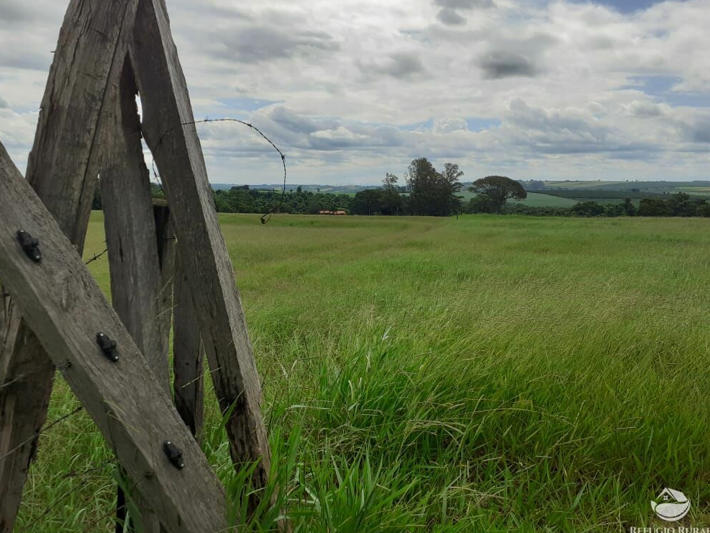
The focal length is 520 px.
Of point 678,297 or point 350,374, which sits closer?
point 350,374

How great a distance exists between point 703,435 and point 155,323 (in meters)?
3.63

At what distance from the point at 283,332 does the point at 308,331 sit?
324 mm

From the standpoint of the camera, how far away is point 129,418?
5.36ft

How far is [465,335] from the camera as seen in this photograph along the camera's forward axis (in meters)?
4.85

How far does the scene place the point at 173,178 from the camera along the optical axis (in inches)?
74.6

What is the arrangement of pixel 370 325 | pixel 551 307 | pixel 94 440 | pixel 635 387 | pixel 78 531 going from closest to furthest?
pixel 78 531 → pixel 94 440 → pixel 635 387 → pixel 370 325 → pixel 551 307

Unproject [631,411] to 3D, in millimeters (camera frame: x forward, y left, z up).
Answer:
(3698, -1956, -1024)

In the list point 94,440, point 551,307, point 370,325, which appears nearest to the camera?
point 94,440

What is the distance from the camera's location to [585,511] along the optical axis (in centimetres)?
305

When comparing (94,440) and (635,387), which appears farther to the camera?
(635,387)

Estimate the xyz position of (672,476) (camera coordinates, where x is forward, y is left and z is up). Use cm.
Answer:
(333, -202, -133)

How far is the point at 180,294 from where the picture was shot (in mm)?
2176

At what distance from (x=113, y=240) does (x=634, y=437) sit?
3407 millimetres

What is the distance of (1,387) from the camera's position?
1701mm

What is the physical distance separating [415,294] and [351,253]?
1165cm

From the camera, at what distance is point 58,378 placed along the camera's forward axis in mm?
4489

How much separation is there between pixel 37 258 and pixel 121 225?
0.46 meters

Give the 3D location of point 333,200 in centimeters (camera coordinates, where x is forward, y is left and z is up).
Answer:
(5820, 239, 730)

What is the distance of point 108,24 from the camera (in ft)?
5.50

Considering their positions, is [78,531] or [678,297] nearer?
[78,531]

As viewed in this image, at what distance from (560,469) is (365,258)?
1411 cm

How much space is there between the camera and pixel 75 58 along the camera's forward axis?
1.63 metres
